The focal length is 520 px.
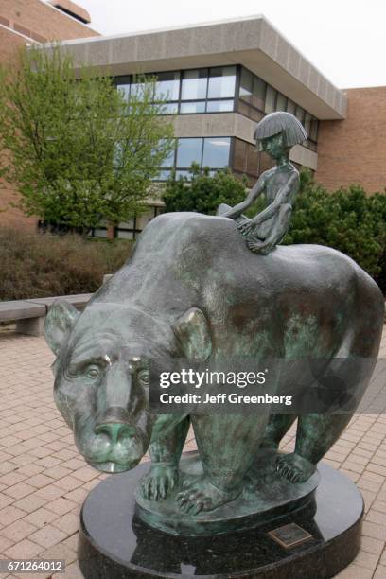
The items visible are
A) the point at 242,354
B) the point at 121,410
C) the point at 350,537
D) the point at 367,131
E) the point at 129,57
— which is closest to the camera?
the point at 121,410

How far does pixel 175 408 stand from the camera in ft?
6.34

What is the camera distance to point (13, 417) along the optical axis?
5270mm

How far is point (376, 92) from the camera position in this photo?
28.6m

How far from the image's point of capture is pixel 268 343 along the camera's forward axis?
7.61ft

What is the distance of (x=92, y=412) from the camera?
5.45 feet

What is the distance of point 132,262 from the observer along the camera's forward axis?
7.23ft

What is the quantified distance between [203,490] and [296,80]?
2369cm

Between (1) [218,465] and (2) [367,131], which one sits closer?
(1) [218,465]

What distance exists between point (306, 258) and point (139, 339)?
1246 millimetres

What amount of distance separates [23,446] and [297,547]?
2815 millimetres

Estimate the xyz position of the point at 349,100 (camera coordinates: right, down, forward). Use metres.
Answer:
(8.92, -10.75, 29.64)

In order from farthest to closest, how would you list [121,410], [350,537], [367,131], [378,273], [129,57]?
[367,131] > [129,57] > [378,273] > [350,537] > [121,410]

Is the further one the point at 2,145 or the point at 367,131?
the point at 367,131

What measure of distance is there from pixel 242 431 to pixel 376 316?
1051mm

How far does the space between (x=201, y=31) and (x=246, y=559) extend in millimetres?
22297

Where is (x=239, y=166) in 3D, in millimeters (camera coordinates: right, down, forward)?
(2025, -5339, 22500)

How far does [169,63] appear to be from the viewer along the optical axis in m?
22.9

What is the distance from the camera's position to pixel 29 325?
9312mm

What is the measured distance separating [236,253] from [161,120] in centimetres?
1774

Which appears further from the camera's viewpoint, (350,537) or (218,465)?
(350,537)

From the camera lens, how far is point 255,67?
22172 mm

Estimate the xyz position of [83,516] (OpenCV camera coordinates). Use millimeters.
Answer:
(-583, 1209, 2775)
